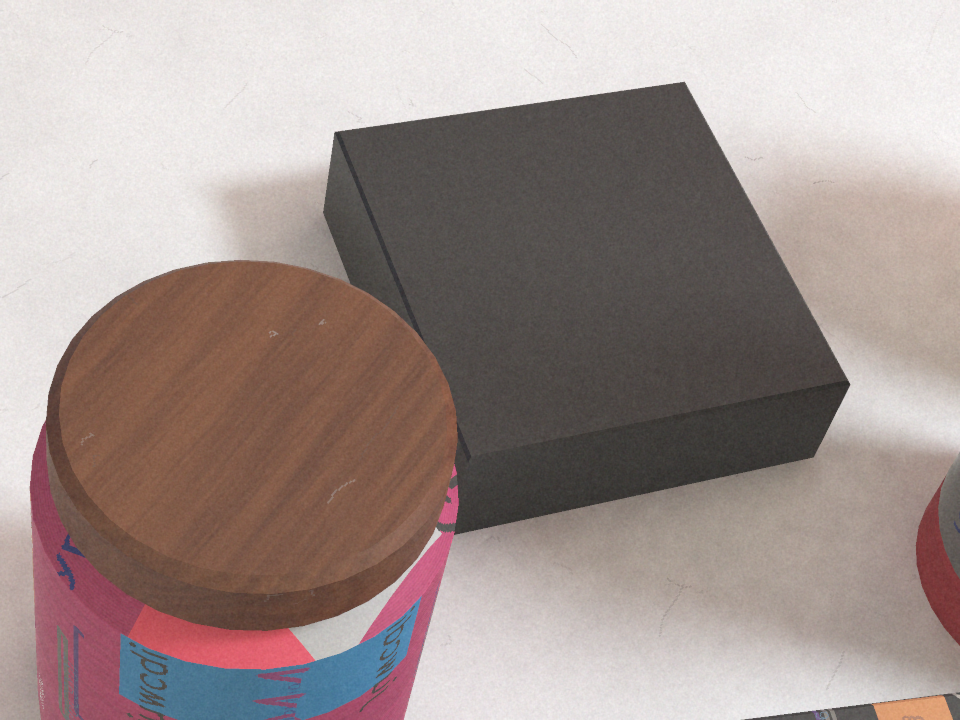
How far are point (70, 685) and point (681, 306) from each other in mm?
161

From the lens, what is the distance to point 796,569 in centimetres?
42.6

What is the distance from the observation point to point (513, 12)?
52.0 cm

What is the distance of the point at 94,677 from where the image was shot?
0.32 meters

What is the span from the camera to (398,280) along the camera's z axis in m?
0.42

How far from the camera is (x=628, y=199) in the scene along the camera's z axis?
0.45 metres

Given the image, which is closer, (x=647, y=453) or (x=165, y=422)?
(x=165, y=422)

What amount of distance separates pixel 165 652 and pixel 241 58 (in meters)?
0.22

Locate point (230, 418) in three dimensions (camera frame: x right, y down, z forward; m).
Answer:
(-0.039, 0.009, 0.310)

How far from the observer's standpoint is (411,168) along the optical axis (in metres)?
0.44

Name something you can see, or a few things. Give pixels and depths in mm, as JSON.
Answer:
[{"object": "box", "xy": [585, 297], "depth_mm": 425}]

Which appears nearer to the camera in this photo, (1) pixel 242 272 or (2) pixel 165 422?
(2) pixel 165 422

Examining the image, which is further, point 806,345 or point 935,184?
point 935,184

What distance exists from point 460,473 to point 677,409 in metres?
0.05

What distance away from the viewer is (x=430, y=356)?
0.32 m

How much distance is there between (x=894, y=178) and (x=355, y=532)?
249 mm

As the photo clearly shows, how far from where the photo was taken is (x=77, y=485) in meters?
0.30

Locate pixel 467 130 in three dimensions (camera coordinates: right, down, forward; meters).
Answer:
(-0.003, -0.052, 0.450)
